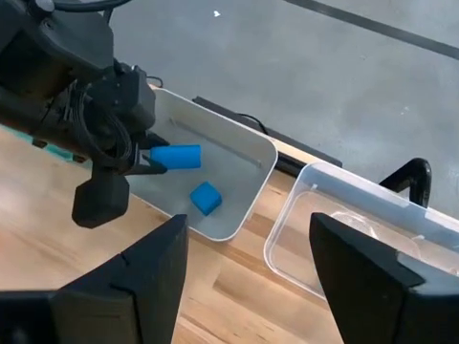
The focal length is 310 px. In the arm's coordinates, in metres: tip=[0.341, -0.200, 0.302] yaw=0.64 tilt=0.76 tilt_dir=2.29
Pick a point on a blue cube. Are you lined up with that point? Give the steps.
Blue cube: at (206, 197)
Spot straight below the gripper: (252, 282)
Gap right in the image ≈ -0.057 m
Gap up in the image ≈ 0.105 m
Image right, in the arm's axes = (cos(yaw), sin(yaw)) = (cos(0.64), sin(0.64)) = (0.802, 0.597)
Image up, in the arm's axes = (-sin(yaw), cos(yaw)) = (-0.597, 0.802)
Move = gap right * image right + gap up * image up = -0.057 * (0.802, 0.597) + 0.105 * (-0.597, 0.802) = (-0.108, 0.050) m
Goal = tip + move = (0.341, -0.200) + (-0.108, 0.050) = (0.233, -0.150) m
Distance to move = sqrt((-0.108)^2 + 0.050^2) = 0.119 m
Lined up (within 0.02 m)? 0.119 >= 0.02, so no
